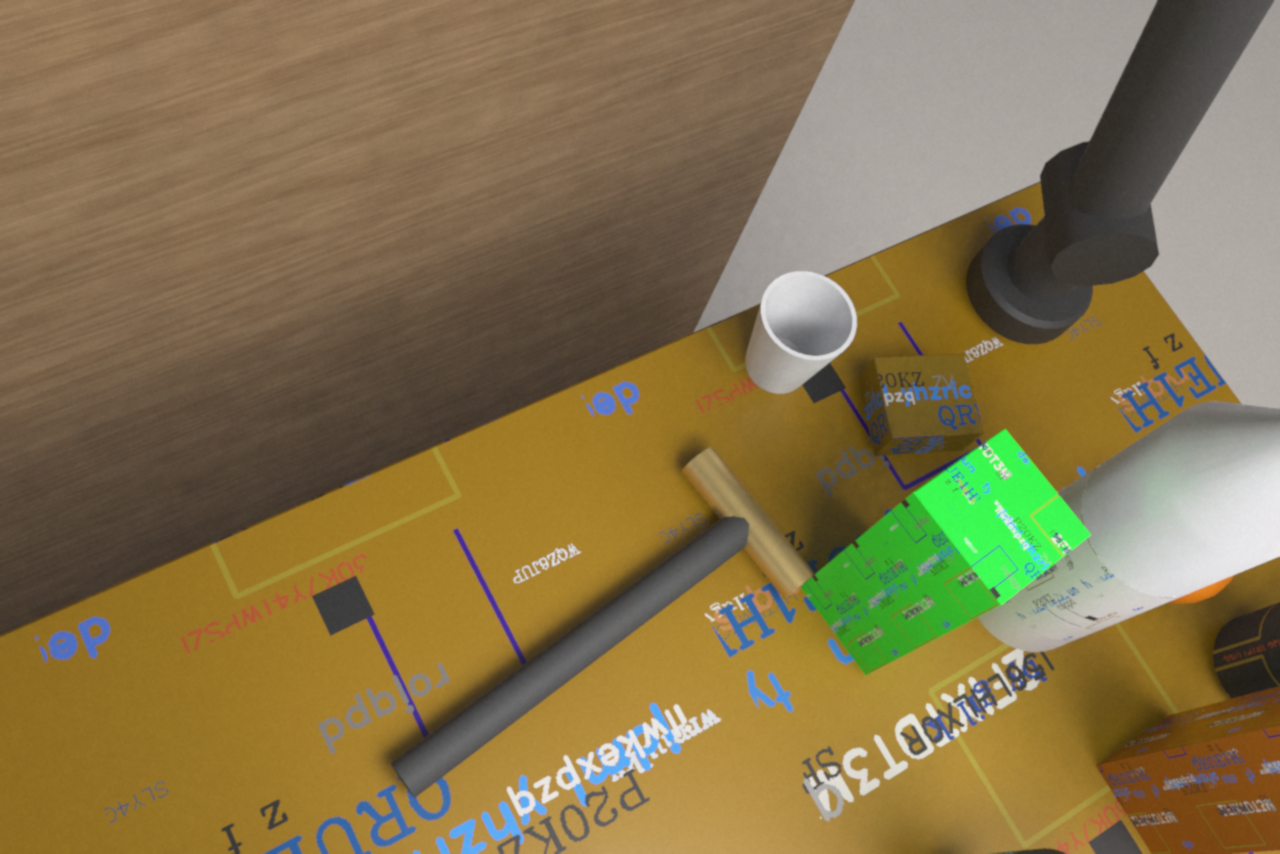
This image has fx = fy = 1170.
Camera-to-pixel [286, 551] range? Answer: The distance from the camera to pixel [286, 551] is 29.2 inches.
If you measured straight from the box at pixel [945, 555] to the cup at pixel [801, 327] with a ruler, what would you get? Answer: Between the box at pixel [945, 555] and the cup at pixel [801, 327], the distance is 10.6 inches.
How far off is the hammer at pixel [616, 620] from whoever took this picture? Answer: Looking through the camera, the hammer at pixel [616, 620] is about 29.0 inches away.
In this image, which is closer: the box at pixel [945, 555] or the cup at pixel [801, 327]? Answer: Between the box at pixel [945, 555] and the cup at pixel [801, 327], the lens is nearest to the box.
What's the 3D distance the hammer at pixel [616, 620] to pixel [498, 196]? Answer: The distance from the hammer at pixel [616, 620] to pixel [498, 196] is 21.3 inches.
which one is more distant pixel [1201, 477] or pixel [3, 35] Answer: Of pixel [1201, 477] and pixel [3, 35], the more remote from the camera is pixel [3, 35].
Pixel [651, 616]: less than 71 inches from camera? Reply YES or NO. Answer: YES
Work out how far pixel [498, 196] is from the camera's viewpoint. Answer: The distance from the camera to pixel [498, 196] is 44.6 inches.
